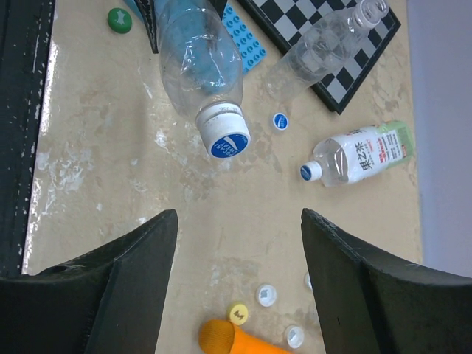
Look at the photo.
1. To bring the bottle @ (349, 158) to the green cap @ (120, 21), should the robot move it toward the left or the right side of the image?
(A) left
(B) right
(A)
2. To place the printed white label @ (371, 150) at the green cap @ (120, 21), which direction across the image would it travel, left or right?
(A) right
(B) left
(B)
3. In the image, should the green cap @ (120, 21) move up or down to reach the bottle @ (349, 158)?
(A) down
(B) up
(A)
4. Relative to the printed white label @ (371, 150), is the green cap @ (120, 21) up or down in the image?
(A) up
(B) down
(A)
